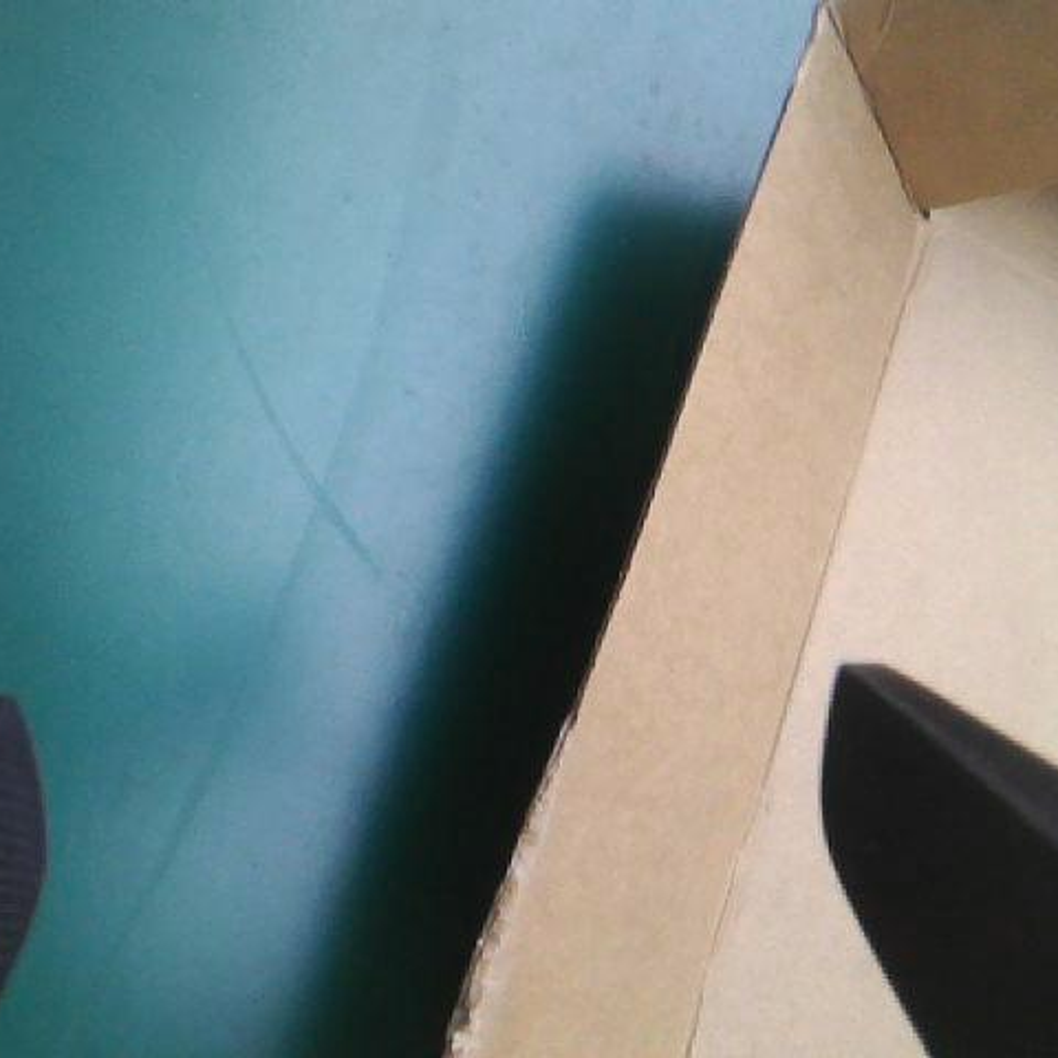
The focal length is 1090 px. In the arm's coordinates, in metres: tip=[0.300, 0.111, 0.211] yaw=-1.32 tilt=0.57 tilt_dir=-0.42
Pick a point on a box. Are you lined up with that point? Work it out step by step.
Box: pixel (891, 486)
Spot straight below the gripper: (195, 662)
Offset right in the picture: about 0.203 m
Offset up in the picture: about 0.040 m
Picture right, in the arm's axes = (cos(yaw), sin(yaw)) = (cos(-1.32), sin(-1.32)) = (0.248, -0.969)
Picture up, in the arm's axes = (-sin(yaw), cos(yaw)) = (0.969, 0.248)
Move = offset right * picture right + offset up * picture up = 0.203 * (0.248, -0.969) + 0.040 * (0.969, 0.248) = (0.089, -0.187) m
Goal = tip + move = (0.300, 0.111) + (0.089, -0.187) = (0.389, -0.076) m
Distance to move = sqrt(0.089^2 + (-0.187)^2) = 0.207 m
Lined up (within 0.02 m)? 0.207 >= 0.02, so no
